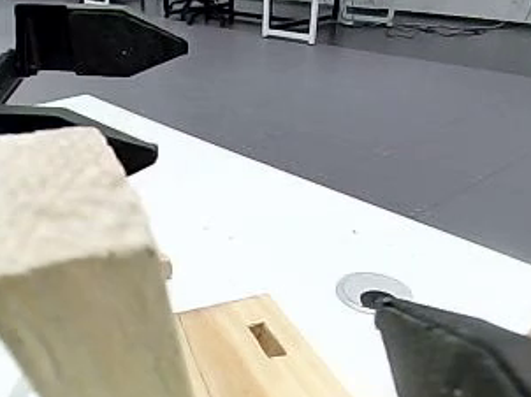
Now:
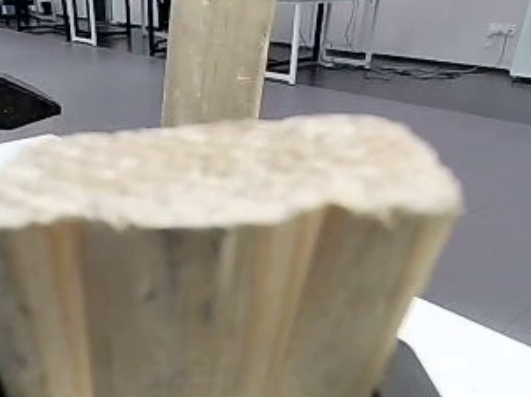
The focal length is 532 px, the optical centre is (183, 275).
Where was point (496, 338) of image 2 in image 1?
out of view
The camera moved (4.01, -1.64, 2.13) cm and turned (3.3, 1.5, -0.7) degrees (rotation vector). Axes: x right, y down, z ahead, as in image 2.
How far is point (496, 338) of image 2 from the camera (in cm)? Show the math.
Same point in image 1: out of view, so can't triangulate
Depth by eye ≈ 41.9 cm
